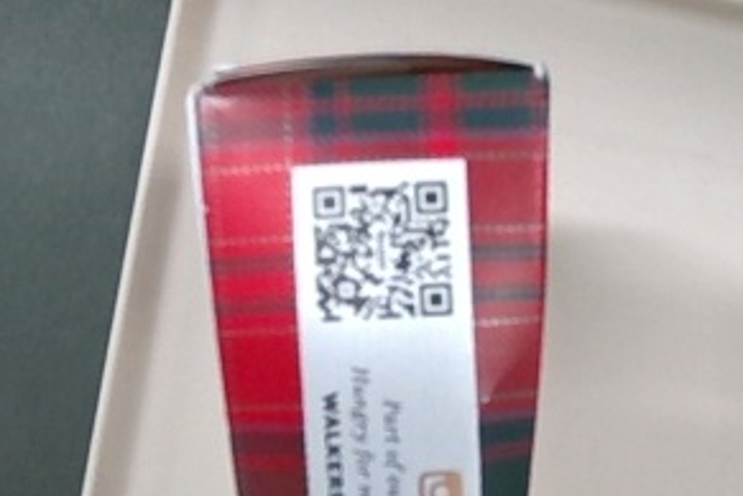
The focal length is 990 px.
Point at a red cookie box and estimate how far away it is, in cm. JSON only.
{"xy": [384, 425], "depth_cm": 10.9}
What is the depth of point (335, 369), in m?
0.108
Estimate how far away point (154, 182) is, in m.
0.286
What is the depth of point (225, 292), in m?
0.108
